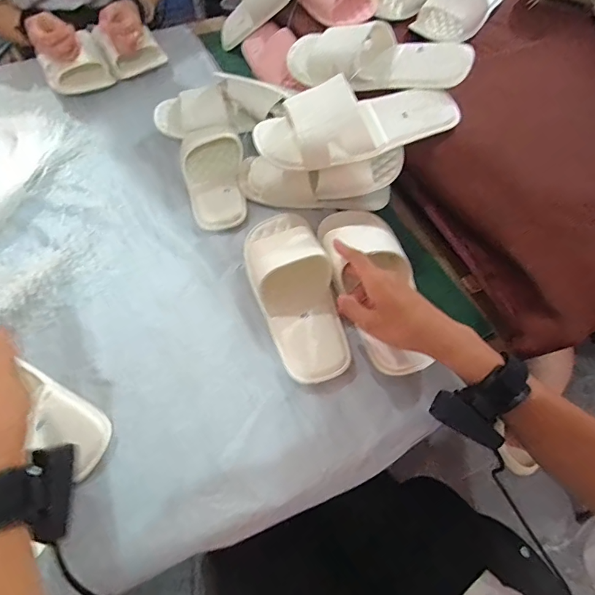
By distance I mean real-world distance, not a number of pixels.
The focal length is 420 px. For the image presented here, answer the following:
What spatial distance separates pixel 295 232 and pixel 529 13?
66.3 centimetres

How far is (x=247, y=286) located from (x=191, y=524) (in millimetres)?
283

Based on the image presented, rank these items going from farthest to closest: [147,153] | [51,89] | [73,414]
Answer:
[51,89] > [147,153] > [73,414]

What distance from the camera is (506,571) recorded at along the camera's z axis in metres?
0.595

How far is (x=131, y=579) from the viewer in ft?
1.284

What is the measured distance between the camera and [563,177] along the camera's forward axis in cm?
107.6

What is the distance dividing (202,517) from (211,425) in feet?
0.299

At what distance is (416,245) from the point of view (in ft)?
2.040

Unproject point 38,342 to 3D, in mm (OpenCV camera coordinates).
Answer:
(-321, 56, 514)

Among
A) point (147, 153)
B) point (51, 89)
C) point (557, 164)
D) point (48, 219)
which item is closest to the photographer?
point (48, 219)

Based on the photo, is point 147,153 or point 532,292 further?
point 147,153

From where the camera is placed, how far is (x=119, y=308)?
0.543 metres

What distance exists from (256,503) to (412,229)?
42.8cm

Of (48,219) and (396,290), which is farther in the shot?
(48,219)

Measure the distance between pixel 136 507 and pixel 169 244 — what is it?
33.9 cm

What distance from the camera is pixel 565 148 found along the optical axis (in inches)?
40.33

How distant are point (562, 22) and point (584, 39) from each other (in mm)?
54

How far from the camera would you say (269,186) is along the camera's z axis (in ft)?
2.063

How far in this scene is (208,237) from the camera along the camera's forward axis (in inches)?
23.67

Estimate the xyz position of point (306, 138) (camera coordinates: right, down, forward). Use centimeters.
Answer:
(1.2, -21.0, 55.0)

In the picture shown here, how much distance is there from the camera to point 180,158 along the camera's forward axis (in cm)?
67.6

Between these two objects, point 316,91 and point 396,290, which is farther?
point 316,91

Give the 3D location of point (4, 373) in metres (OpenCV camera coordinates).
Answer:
(-0.249, 0.065, 0.353)
